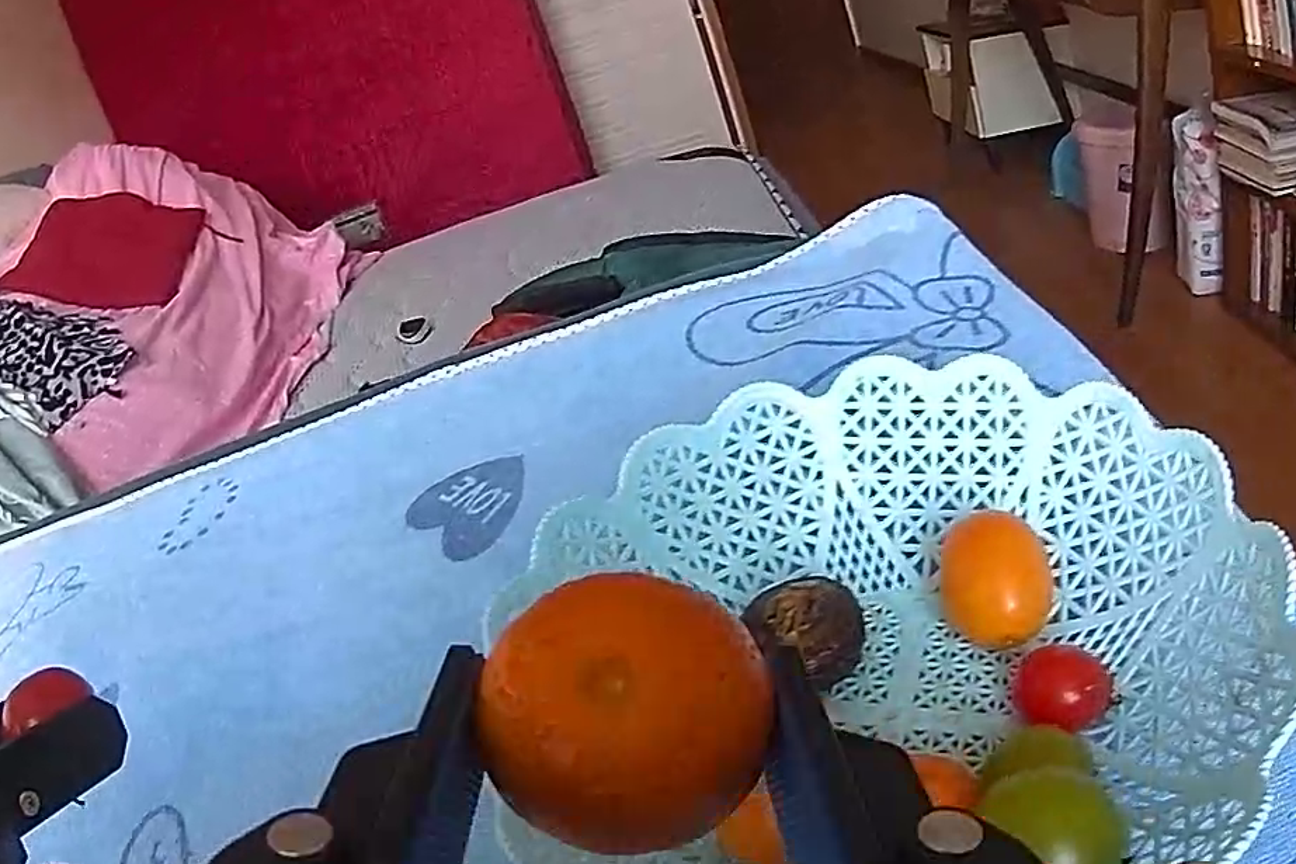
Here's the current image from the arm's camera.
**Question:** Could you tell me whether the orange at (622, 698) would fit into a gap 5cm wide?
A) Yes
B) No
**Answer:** A

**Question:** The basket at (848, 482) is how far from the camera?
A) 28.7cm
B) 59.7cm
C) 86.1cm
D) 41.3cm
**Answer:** A

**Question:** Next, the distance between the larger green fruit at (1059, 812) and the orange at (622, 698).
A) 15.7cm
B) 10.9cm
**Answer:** B

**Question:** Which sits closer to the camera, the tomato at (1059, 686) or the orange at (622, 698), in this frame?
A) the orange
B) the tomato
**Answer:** A

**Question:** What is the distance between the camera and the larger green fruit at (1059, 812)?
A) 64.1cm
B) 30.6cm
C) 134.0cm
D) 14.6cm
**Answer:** D

